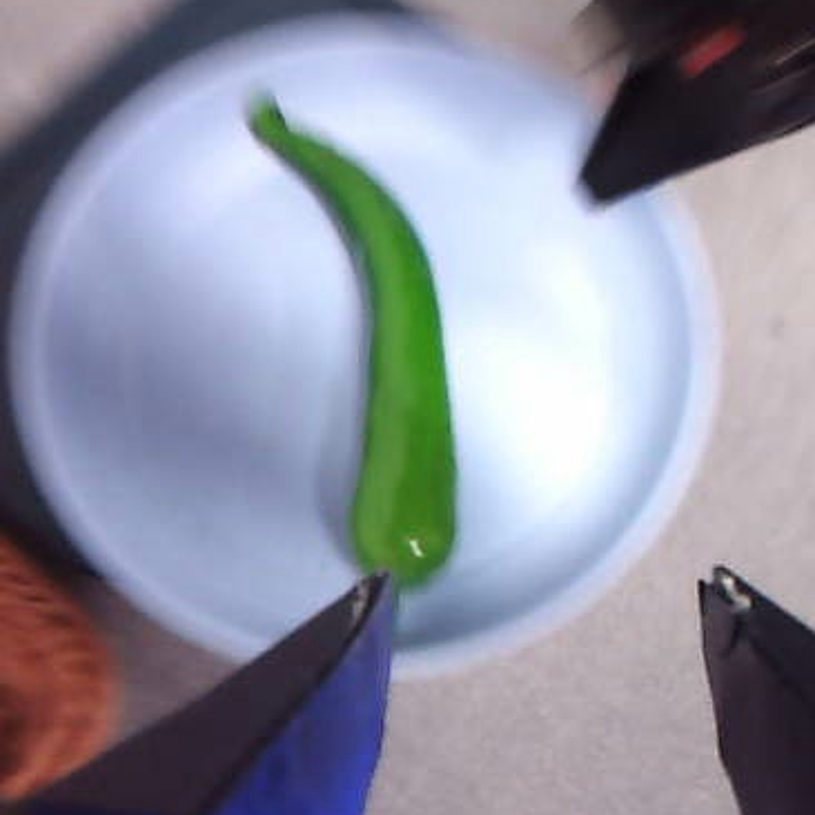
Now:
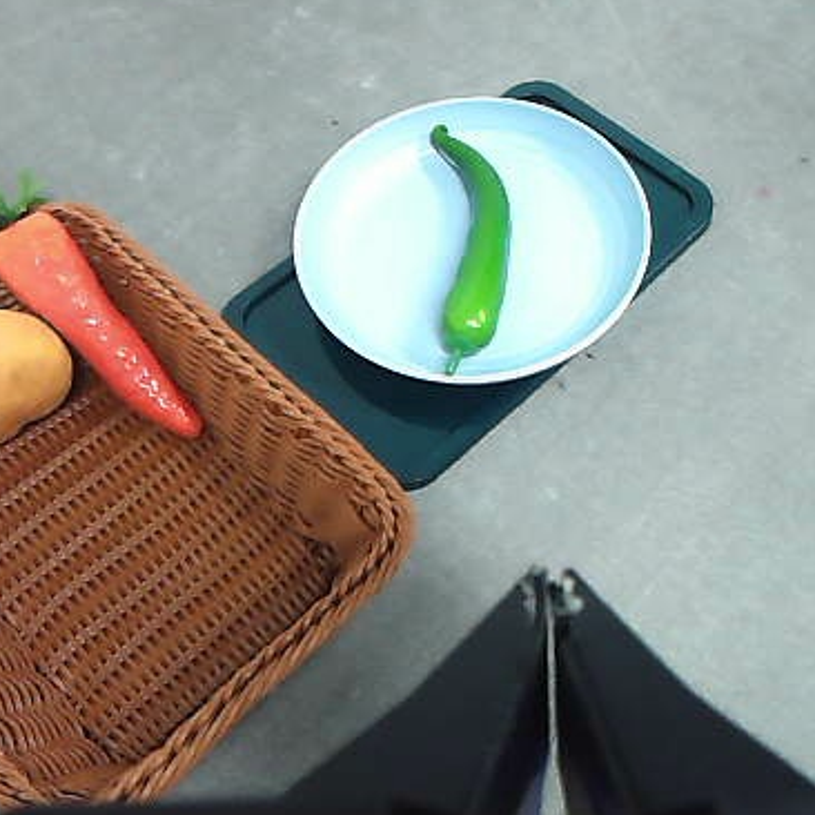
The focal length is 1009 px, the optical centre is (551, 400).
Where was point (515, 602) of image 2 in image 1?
on the gripper
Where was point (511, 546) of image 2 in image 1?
hidden
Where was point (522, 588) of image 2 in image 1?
on the gripper
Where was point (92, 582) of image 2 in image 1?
out of view
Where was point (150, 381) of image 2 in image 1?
out of view
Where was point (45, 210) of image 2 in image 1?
out of view
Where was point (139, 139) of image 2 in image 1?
out of view
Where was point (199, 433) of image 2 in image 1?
out of view
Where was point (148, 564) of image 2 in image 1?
out of view
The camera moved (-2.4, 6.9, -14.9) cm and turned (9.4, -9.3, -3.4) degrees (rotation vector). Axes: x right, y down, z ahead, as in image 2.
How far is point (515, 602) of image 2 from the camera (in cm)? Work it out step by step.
Same point in image 1: it moves with the camera, so can't triangulate
Estimated depth: about 11.8 cm
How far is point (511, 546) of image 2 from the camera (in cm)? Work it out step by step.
Same point in image 1: hidden, so can't triangulate
Estimated depth: about 50.2 cm
